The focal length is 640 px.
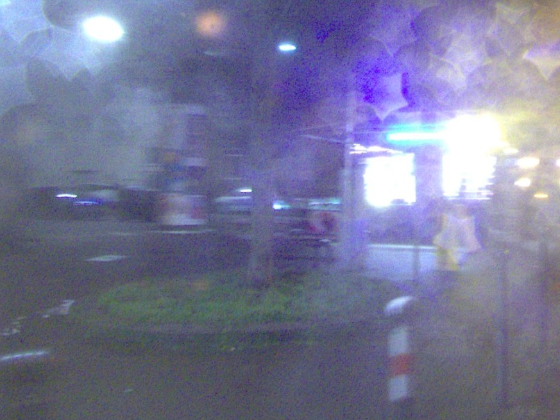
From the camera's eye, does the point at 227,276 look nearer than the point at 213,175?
Yes

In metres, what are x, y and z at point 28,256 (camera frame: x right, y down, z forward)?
(-4.64, 0.80, 12.92)

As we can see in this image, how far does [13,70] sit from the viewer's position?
46.5ft

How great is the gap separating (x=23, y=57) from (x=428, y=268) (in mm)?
9632

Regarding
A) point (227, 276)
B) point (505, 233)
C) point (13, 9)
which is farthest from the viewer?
point (13, 9)

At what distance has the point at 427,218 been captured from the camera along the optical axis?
363 inches

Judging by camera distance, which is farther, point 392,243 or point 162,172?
point 162,172

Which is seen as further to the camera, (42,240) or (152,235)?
(152,235)

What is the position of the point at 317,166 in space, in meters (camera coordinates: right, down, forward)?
(2.22, -2.44, 36.77)

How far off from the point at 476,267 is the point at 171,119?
11.8 metres

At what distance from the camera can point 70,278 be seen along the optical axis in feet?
33.0

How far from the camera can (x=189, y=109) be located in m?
19.7

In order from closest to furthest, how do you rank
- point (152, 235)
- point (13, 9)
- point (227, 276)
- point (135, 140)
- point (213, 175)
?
point (227, 276) → point (13, 9) → point (152, 235) → point (213, 175) → point (135, 140)

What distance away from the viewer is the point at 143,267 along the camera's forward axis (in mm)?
11312

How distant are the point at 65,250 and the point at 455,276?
324 inches

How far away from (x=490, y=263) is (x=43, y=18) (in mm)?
11018

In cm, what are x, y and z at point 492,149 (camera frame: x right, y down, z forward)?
(491, -133, 1412)

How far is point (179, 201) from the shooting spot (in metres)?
19.7

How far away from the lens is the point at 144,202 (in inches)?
1073

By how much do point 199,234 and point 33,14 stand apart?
6817 millimetres

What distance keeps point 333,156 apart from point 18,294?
93.3ft

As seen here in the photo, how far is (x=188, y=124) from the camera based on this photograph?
64.5ft

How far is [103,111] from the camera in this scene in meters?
44.8
